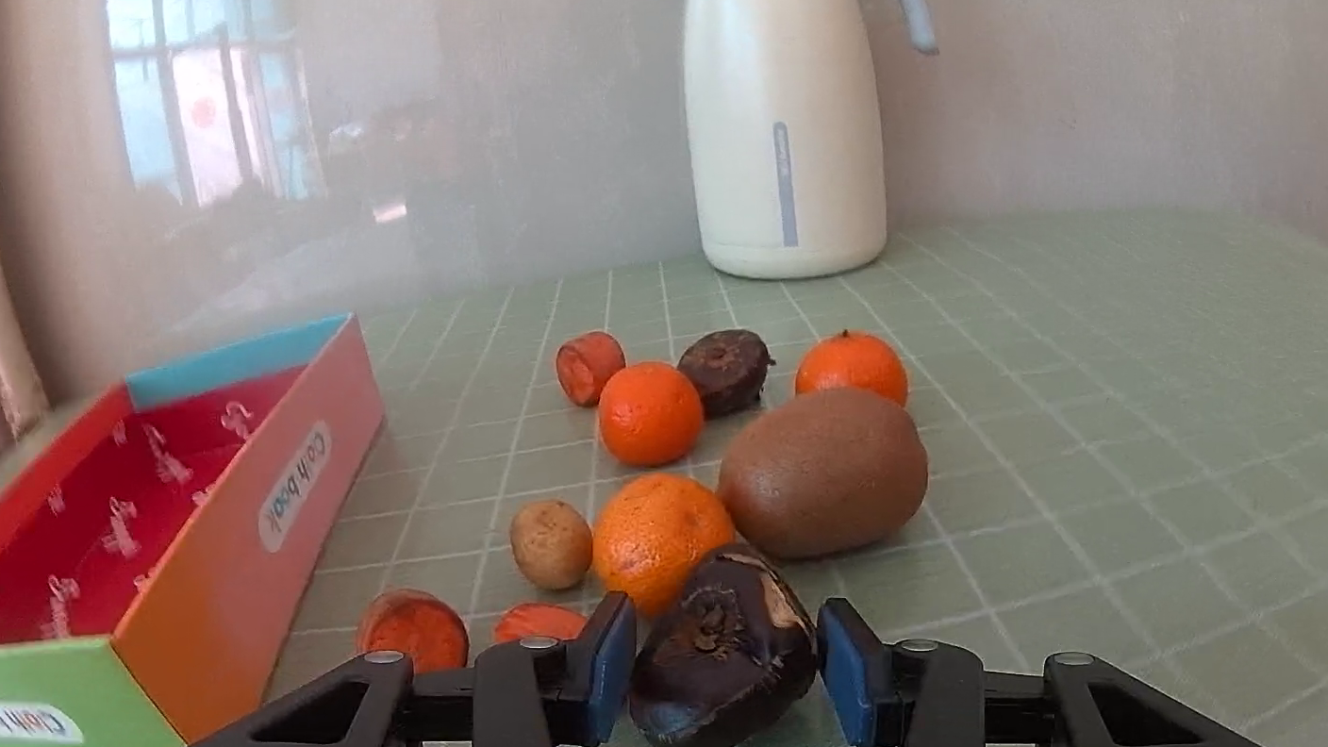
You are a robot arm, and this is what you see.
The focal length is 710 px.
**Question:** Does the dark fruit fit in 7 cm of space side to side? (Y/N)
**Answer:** Y

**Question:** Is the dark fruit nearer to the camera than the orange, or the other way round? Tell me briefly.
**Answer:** The dark fruit is nearer the lens.

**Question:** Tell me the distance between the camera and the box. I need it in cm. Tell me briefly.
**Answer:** The box sits about 15.9 cm away.

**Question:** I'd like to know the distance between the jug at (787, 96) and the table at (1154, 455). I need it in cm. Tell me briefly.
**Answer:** About 28.4 cm apart.

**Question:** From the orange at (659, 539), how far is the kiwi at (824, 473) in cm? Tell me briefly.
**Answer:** ~4.7 cm

